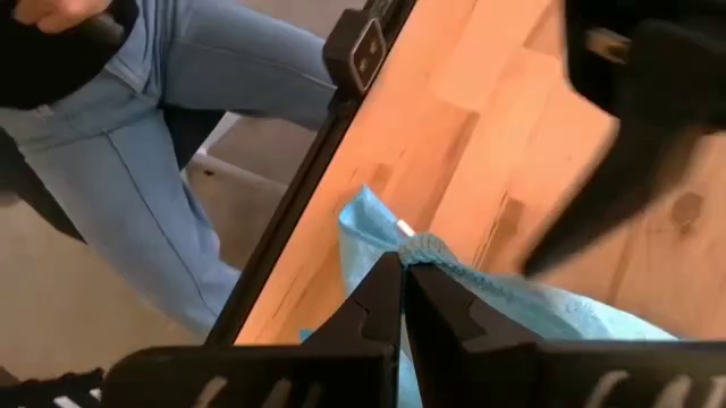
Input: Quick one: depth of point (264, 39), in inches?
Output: It's roughly 21.7 inches from the lens.
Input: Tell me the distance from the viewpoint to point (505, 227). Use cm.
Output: Depth: 26.9 centimetres.
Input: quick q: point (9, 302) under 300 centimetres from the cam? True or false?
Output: True
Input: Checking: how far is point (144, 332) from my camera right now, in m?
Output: Somewhere near 1.105 metres.
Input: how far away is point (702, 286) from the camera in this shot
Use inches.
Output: Somewhere near 9.4 inches.
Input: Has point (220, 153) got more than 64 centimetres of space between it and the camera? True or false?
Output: True
